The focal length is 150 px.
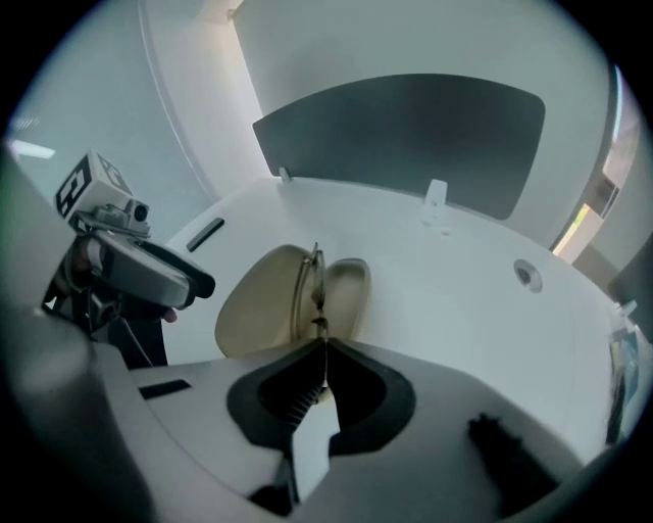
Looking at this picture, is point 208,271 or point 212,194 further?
point 212,194

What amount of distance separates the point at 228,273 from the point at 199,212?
66.5cm

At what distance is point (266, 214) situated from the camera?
40.7 centimetres

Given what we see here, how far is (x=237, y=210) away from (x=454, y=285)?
63.1 centimetres

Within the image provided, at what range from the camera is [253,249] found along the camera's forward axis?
0.31 metres

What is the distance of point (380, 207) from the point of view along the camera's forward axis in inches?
12.29

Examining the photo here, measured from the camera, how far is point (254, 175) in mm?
765

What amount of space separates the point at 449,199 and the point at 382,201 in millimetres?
146

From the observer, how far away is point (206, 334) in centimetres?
20.1

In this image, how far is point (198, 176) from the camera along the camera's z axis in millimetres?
564

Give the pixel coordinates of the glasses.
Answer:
(318, 277)

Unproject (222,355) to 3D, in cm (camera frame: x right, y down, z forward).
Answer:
(-15.1, 13.2, 17.5)

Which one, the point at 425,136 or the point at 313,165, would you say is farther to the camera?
the point at 313,165

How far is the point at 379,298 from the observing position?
18.8 centimetres

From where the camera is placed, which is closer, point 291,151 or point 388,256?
point 388,256

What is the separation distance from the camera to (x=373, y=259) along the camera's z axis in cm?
22.9

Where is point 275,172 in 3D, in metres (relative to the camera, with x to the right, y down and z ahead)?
(-0.227, -0.394, 0.587)
